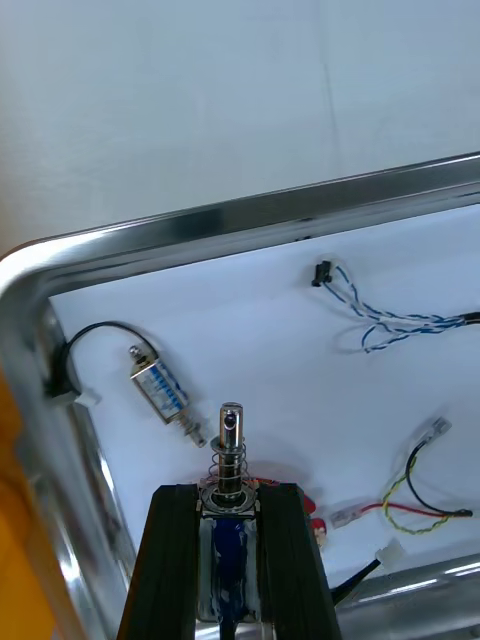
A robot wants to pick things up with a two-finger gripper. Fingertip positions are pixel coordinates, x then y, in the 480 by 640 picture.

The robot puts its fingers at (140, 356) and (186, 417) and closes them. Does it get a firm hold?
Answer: No

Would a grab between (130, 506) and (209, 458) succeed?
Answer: No

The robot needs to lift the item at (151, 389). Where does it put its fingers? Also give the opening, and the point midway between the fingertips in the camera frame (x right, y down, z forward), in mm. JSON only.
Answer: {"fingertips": [[133, 411], [195, 364]], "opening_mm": 39, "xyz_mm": [-33, 38, 193]}

